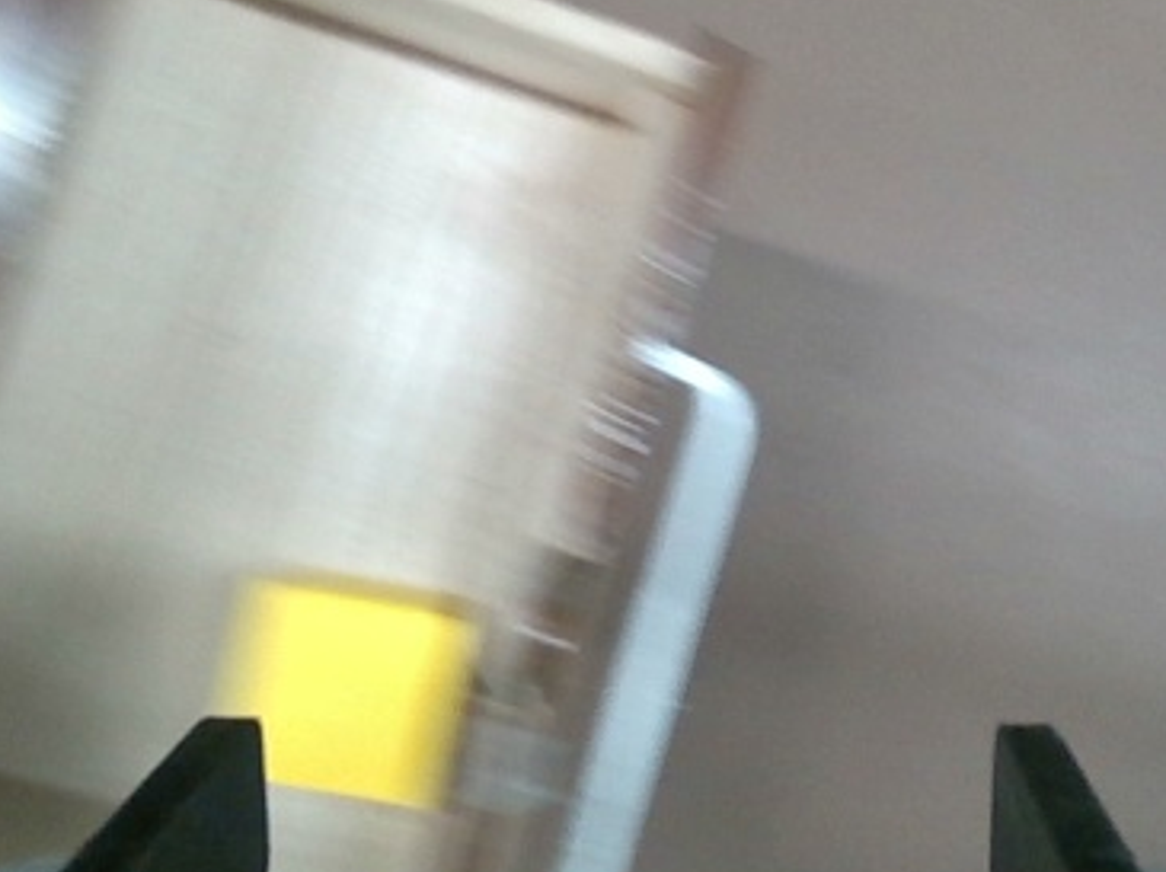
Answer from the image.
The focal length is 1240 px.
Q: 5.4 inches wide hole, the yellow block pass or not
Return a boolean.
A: True
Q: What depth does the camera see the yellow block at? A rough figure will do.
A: 13 inches
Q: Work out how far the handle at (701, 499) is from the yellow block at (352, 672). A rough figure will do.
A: 8 inches
